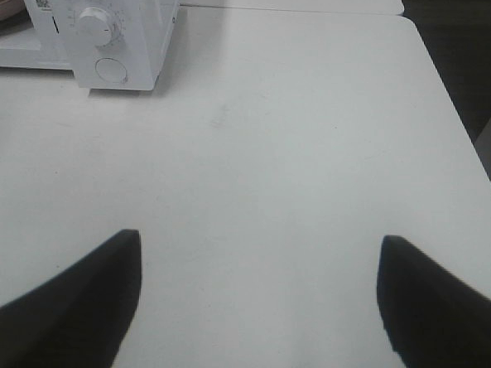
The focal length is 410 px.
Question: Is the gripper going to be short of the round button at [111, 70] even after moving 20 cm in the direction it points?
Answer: Yes.

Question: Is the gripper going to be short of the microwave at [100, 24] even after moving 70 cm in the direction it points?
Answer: No.

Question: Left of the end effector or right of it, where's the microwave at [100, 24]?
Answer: Left, as far as I can tell.

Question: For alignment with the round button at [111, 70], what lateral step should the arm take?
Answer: It comes to 17.5 cm to the left.

